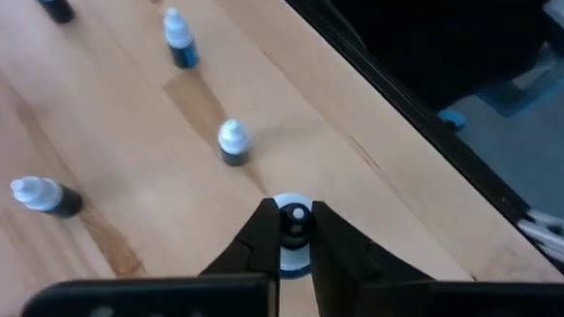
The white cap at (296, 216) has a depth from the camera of 0.10 m.
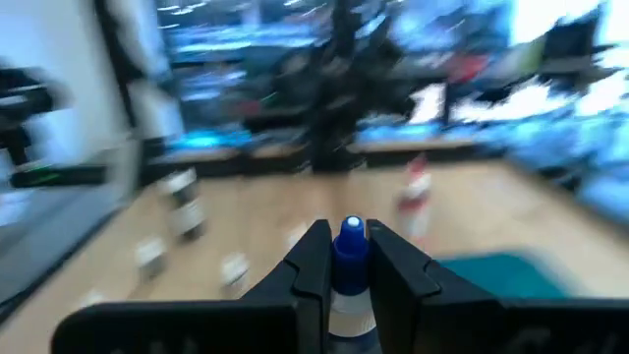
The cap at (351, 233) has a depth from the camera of 0.09 m.
